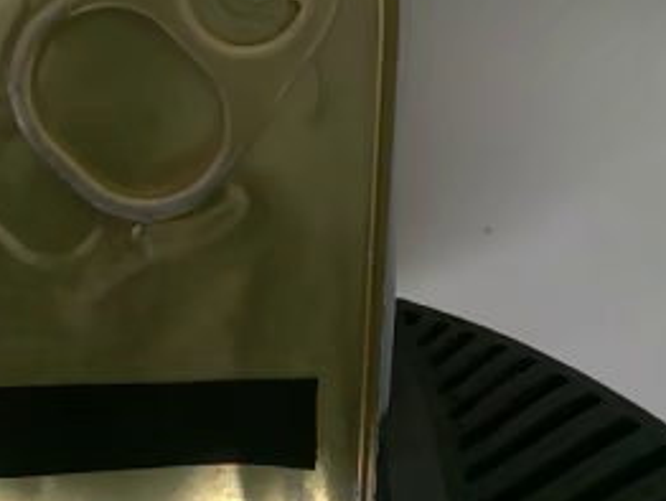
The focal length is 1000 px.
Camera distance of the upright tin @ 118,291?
~0.094 m
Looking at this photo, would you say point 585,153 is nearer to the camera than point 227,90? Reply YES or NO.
NO
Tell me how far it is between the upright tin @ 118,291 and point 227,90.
~0.022 m
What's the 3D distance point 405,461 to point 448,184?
~0.068 m
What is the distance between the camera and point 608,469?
~0.089 m
